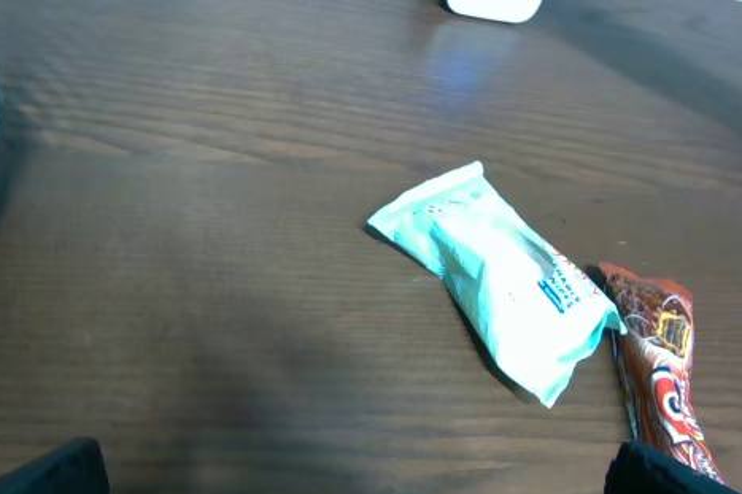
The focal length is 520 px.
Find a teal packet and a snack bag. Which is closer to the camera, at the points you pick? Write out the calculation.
Teal packet: at (534, 304), depth ≈ 22.9 cm
Snack bag: at (655, 301), depth ≈ 25.4 cm
Comparison: 22.9 < 25.4
Closer to the camera: teal packet
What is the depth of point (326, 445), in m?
0.207
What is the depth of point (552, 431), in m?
0.231
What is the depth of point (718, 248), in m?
0.333
